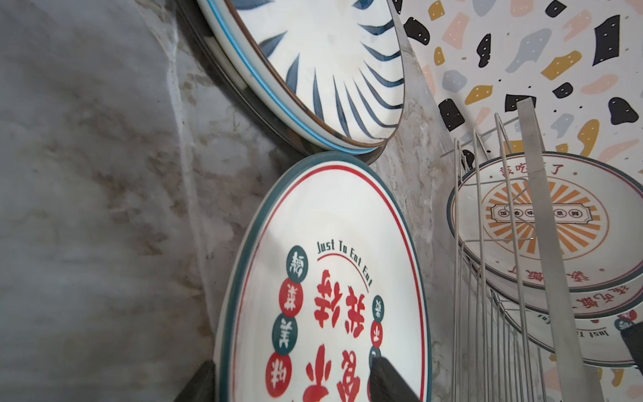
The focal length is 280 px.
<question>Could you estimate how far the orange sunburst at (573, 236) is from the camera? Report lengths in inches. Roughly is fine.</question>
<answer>13 in.</answer>
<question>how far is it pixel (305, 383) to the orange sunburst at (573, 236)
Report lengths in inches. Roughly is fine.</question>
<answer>13 in.</answer>
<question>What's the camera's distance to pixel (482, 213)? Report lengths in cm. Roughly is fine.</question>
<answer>36 cm.</answer>
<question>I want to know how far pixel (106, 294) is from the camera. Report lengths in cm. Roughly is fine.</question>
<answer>10 cm.</answer>
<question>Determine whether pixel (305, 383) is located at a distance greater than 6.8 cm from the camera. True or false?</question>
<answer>True.</answer>
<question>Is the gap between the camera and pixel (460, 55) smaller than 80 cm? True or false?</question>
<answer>True.</answer>
